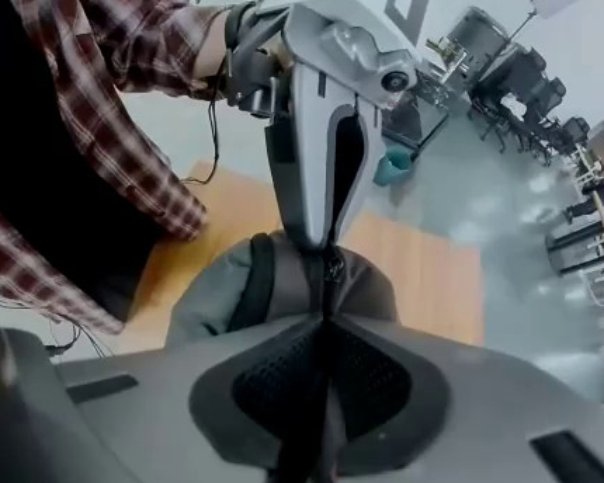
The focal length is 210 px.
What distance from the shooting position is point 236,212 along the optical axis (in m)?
0.540

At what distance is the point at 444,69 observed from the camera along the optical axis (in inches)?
40.56

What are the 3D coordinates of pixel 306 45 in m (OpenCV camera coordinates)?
(0.000, -0.094, 0.078)

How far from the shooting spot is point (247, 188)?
0.564 m

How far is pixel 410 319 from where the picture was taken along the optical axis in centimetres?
52.4

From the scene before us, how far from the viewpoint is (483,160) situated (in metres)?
1.686

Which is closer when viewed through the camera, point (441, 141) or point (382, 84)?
point (382, 84)

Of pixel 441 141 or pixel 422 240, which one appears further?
pixel 441 141

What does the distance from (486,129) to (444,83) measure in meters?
1.831

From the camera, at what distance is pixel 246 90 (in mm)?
132

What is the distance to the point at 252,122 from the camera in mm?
1559

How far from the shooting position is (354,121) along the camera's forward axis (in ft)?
0.400

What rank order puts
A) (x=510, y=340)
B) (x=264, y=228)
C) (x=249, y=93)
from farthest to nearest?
(x=510, y=340) → (x=264, y=228) → (x=249, y=93)

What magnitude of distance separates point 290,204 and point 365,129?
0.250ft

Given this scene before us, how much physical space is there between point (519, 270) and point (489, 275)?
0.533 meters

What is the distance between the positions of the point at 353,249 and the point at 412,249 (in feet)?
0.644

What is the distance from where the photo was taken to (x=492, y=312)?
1274mm

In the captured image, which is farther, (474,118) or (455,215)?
(474,118)

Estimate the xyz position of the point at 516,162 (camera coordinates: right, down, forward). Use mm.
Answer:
(2870, -998, 1884)

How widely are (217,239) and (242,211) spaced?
96 millimetres

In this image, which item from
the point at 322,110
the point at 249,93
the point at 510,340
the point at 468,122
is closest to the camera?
the point at 322,110

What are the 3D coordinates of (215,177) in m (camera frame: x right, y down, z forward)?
(-0.241, -0.171, 0.554)

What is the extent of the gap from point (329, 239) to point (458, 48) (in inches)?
78.44
